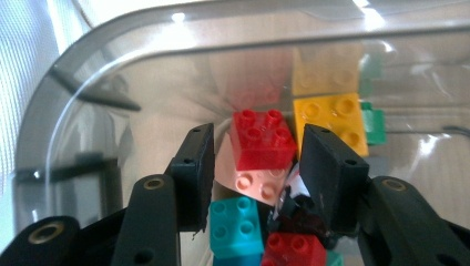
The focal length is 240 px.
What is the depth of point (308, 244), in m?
0.138
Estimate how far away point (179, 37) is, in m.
0.051
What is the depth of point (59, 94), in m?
0.053
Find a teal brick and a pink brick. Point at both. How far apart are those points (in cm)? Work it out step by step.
Teal brick: at (235, 218), depth ~ 14.8 cm
Pink brick: at (252, 180), depth ~ 15.2 cm
Difference across the image ~ 2.5 cm
Depth difference = 15.2 - 14.8 = 0.4 cm
Straight-line distance = sqrt(difference across the image**2 + depth difference**2) = sqrt(2.5**2 + 0.4**2) = 2.5 cm
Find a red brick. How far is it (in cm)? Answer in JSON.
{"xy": [263, 139], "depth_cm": 13.2}
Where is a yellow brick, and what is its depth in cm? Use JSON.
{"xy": [333, 120], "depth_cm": 11.8}
